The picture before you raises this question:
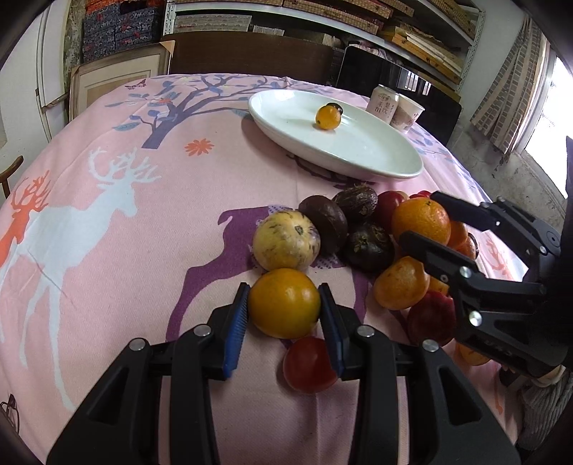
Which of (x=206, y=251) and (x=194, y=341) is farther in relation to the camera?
(x=206, y=251)

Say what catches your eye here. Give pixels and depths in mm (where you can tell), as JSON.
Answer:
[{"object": "counter", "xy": [143, 250], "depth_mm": 130}, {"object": "pale yellow speckled melon", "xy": [286, 240], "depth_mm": 118}, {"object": "red plum", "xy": [310, 364], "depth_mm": 89}, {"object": "wide white plate", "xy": [358, 157]}, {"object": "smooth yellow-orange fruit", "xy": [285, 303], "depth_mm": 98}]

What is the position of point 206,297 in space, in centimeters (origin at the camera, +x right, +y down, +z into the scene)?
(-4.5, 3.7, 12.2)

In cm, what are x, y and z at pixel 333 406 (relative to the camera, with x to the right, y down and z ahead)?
(2.8, 9.6, 9.4)

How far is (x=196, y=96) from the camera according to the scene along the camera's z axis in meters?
0.31

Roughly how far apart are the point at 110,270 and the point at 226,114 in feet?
0.84

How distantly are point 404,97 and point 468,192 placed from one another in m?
0.28

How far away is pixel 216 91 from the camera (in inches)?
13.52

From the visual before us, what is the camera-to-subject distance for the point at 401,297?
11.7 centimetres

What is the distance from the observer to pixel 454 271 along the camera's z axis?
93mm

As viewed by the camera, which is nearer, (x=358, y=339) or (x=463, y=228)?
(x=358, y=339)

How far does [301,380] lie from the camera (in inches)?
3.43

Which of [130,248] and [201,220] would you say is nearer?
[130,248]

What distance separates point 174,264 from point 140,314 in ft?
0.13

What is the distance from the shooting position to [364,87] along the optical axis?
84.80 inches

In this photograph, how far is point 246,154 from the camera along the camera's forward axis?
221 millimetres

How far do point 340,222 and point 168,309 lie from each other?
0.12 metres

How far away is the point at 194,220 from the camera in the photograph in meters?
0.16
